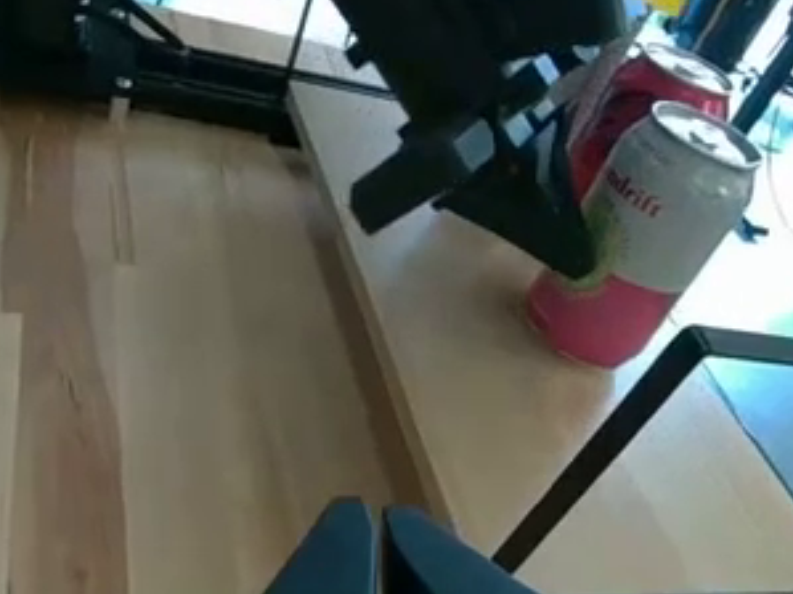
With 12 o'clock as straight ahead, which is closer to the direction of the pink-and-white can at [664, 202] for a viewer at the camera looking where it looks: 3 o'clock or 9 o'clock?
3 o'clock
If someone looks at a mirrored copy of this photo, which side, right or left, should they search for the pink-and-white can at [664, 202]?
left
